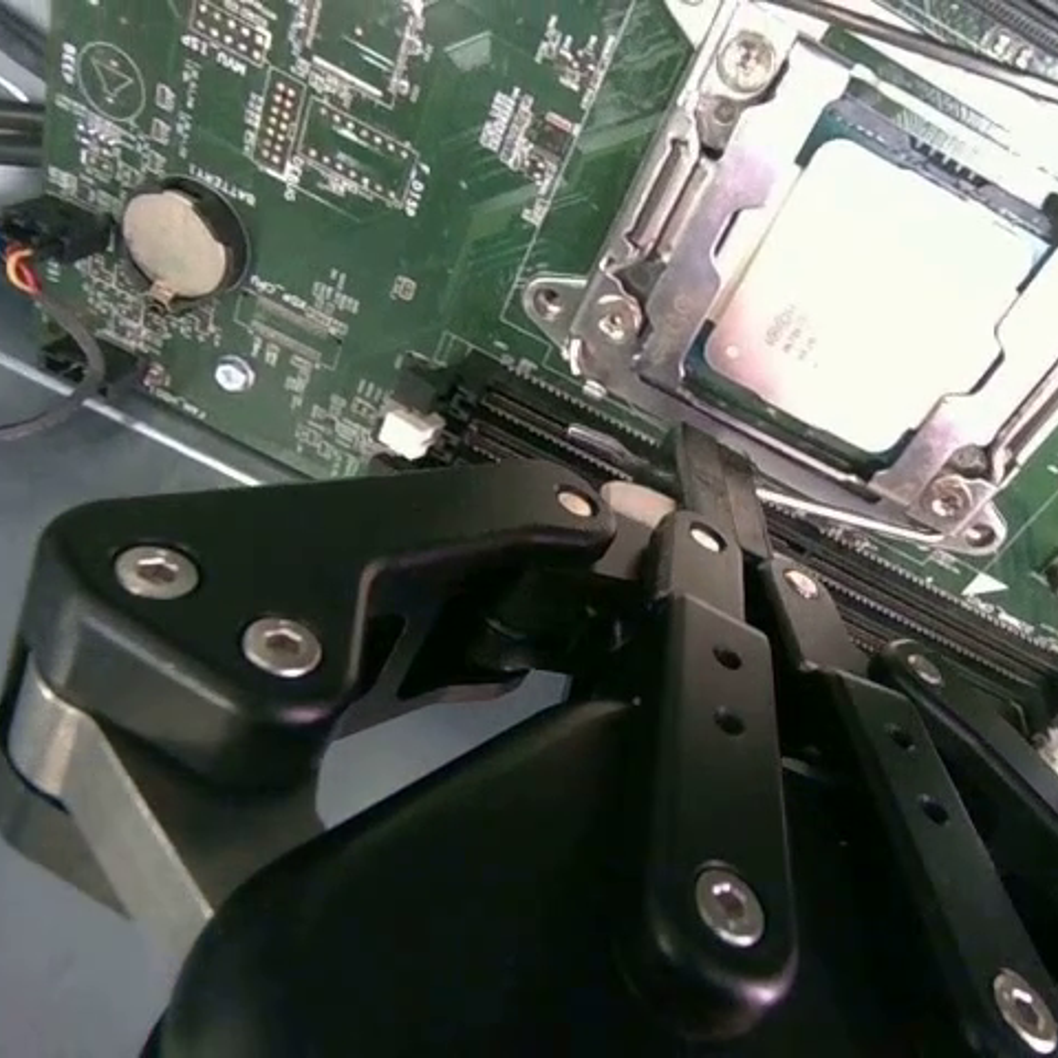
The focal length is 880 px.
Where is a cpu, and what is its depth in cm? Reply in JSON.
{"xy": [887, 298], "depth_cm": 14.4}
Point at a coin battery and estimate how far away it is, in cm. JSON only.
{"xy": [173, 241], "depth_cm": 16.1}
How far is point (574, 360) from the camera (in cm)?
16.2
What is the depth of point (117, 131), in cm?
15.8
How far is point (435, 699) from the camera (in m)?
0.105
